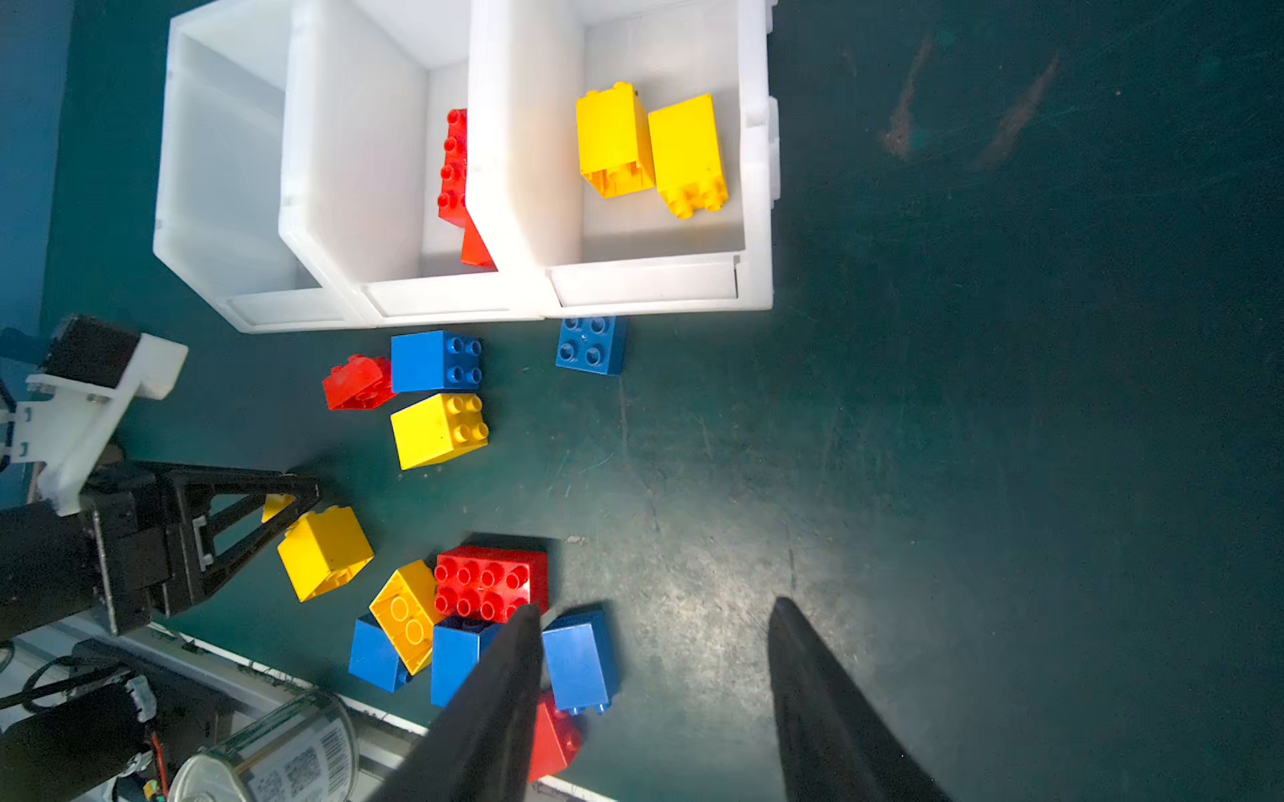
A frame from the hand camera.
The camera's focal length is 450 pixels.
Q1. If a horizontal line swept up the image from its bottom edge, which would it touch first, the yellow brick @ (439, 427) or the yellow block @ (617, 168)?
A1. the yellow brick

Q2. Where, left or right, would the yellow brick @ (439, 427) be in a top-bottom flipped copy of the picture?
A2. left

